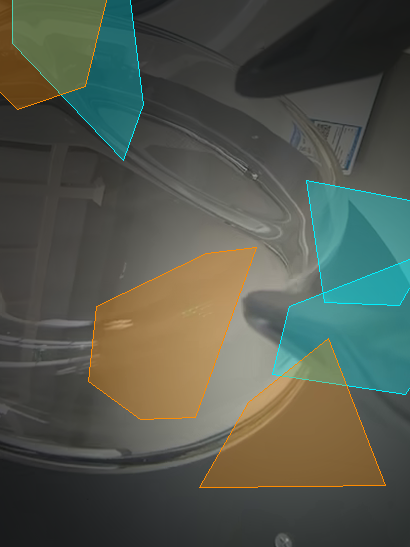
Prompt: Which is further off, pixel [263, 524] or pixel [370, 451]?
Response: Pixel [370, 451]

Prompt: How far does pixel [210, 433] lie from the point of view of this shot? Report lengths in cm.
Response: 20.1 centimeters

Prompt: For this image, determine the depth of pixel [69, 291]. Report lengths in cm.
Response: 20.7 centimeters

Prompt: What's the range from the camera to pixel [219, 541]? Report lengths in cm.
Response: 17.5 centimeters

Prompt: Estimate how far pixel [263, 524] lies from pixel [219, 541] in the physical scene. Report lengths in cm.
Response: 1.7 centimeters

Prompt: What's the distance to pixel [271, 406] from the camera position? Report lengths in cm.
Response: 21.4 centimeters

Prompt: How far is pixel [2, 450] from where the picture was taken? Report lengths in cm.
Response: 17.3 centimeters

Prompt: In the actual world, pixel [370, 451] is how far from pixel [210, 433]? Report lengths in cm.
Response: 6.5 centimeters

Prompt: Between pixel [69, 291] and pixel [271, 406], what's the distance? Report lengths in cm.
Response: 9.4 centimeters

